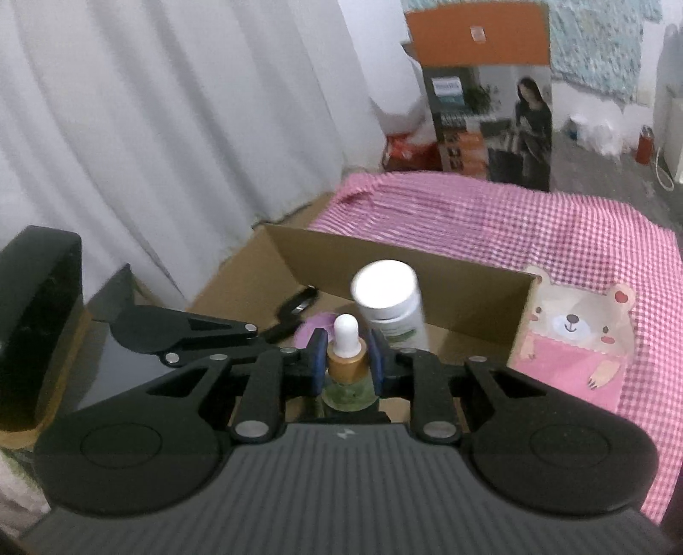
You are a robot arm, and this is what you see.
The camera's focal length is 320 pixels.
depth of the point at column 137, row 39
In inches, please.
29.7 in or so.
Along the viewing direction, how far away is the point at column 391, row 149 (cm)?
Somewhere near 135.5 cm.
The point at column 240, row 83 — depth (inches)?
About 45.0 in.
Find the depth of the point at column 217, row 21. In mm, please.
Roughly 942 mm from the viewpoint.
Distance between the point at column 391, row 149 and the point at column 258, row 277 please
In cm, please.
Somewhere around 113.5 cm.
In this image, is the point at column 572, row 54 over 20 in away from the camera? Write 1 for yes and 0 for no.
1
